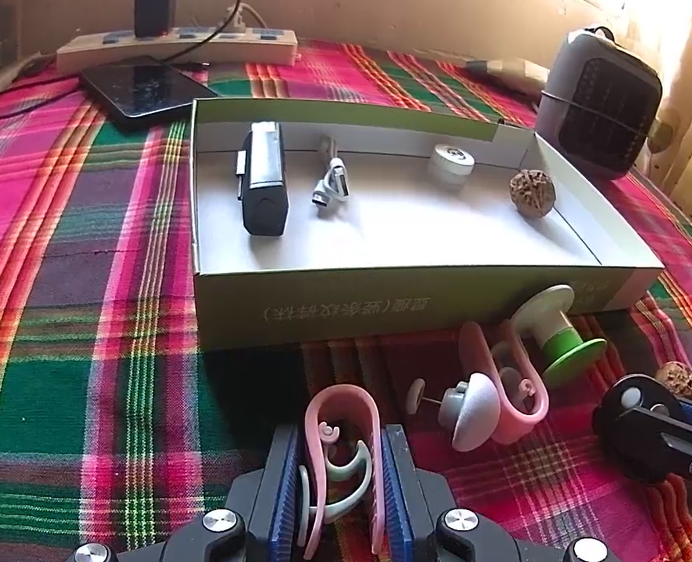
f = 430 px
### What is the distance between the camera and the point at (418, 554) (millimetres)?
~67 millimetres

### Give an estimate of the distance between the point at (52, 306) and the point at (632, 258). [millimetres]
~300 millimetres

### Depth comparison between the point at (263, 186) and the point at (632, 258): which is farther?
the point at (632, 258)

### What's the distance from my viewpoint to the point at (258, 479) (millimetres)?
~90 millimetres

